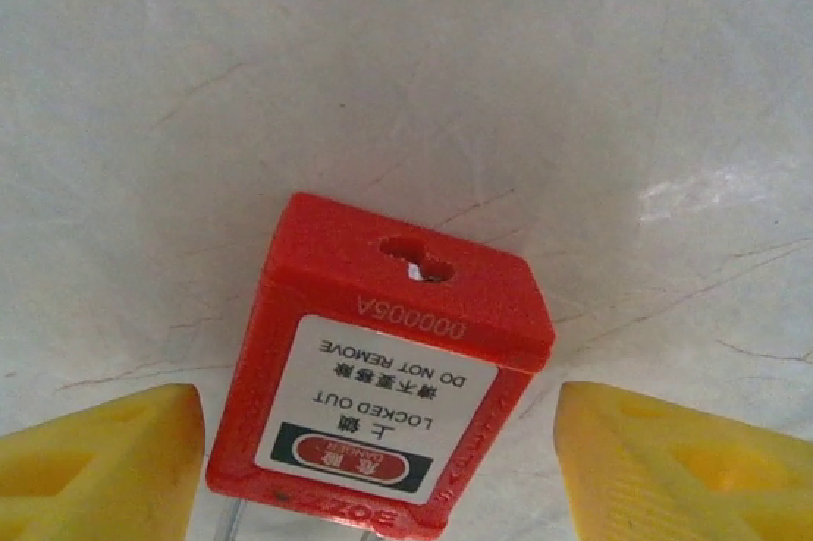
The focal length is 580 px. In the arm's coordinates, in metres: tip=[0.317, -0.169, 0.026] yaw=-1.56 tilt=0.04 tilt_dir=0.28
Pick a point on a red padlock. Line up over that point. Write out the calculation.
Red padlock: pixel (389, 392)
Spot straight below the gripper: (378, 413)
Gap right in the image ≈ 0.002 m
Gap up in the image ≈ 0.014 m
Image right, in the arm's axes = (cos(yaw), sin(yaw)) = (cos(-1.56), sin(-1.56)) = (0.011, -1.000)
Image up, in the arm's axes = (-sin(yaw), cos(yaw)) = (1.000, 0.011)
Move = gap right * image right + gap up * image up = 0.002 * (0.011, -1.000) + 0.014 * (1.000, 0.011) = (0.014, -0.002) m
Target = tip + move = (0.317, -0.169) + (0.014, -0.002) = (0.331, -0.171) m
Length of the move = sqrt(0.014^2 + (-0.002)^2) = 0.014 m
Lined up before moving (within 0.02 m)? 0.014 < 0.02, so yes
